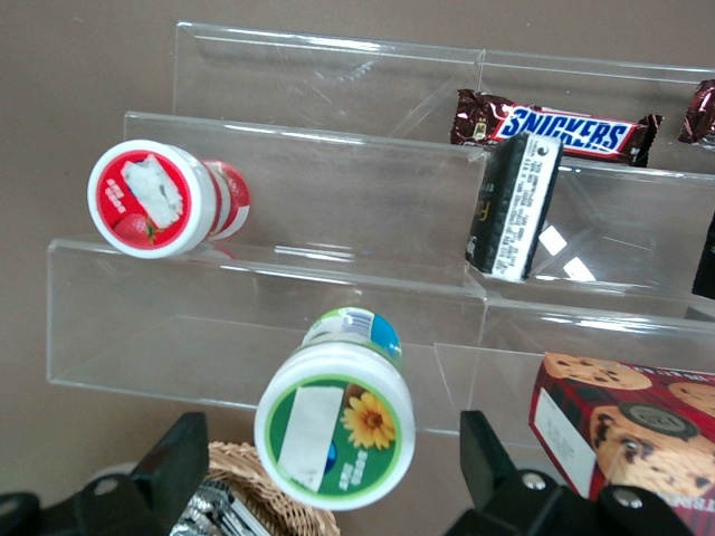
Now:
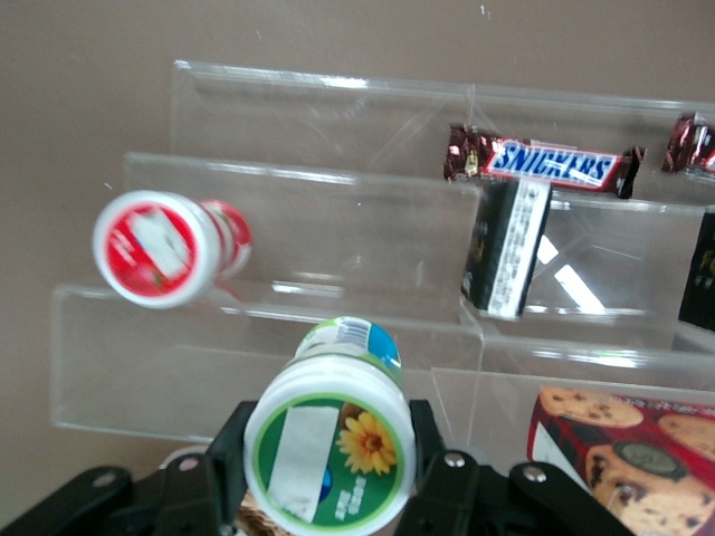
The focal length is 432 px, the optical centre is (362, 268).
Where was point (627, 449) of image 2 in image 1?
[634, 410]
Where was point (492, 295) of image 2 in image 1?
[496, 258]
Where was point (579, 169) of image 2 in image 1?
[591, 137]
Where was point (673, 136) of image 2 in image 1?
[691, 105]
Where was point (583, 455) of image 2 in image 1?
[587, 415]
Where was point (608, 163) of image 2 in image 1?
[622, 131]
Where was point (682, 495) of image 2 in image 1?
[691, 454]
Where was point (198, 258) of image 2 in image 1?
[192, 209]
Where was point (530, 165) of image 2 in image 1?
[540, 132]
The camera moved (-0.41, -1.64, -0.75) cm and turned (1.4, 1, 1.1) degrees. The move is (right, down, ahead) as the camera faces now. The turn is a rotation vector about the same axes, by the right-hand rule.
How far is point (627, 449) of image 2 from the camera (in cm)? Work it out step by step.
Match in image 1: (634, 410)
Lens distortion: small
Without the rotation = (634, 410) rotated by (-1.4, -1, -1.1) degrees = (629, 415)
Shift in y = 415 - 449 = -34 px
Pixels from centre = 415 - 268 = 147 px
Depth = (focal length * move down - pixels from centre * move ahead) / shift = (432 * (-1.64) - 147 * (-0.75)) / (-34) = (-708.48 - (-110.25)) / (-34) = -598.23 / (-34) = 17.6 cm
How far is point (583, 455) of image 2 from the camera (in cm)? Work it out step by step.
Match in image 1: (587, 415)
Lens distortion: small
Without the rotation = (587, 415) rotated by (-1.4, -1, -1.1) degrees = (582, 421)
Shift in y = 421 - 455 = -34 px
Pixels from centre = 421 - 268 = 153 px
Depth = (focal length * move down - pixels from centre * move ahead) / shift = (432 * (-1.64) - 153 * (-0.75)) / (-34) = (-708.48 - (-114.75)) / (-34) = -593.73 / (-34) = 17.5 cm
